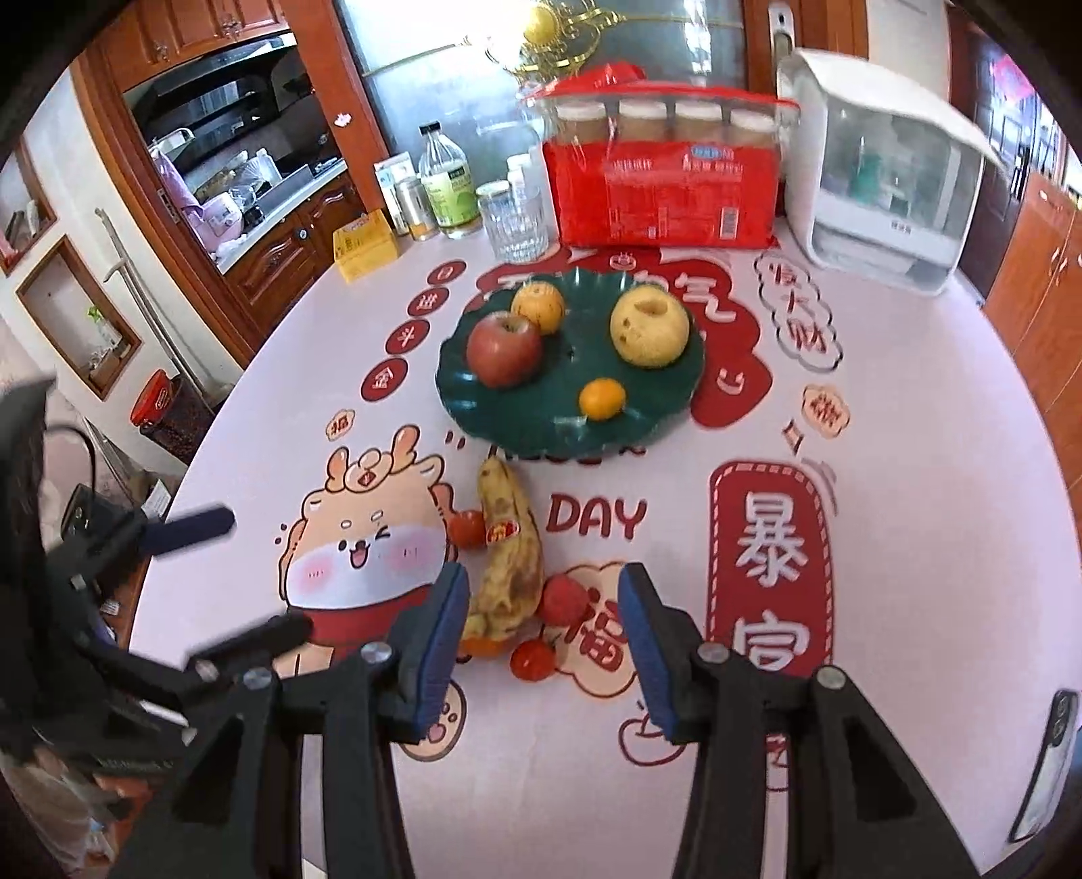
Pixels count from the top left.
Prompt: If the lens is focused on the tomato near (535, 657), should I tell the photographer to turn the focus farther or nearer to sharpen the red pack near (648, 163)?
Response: Farther

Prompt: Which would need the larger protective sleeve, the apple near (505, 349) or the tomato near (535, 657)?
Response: The apple

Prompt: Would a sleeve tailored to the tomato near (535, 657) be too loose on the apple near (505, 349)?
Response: No

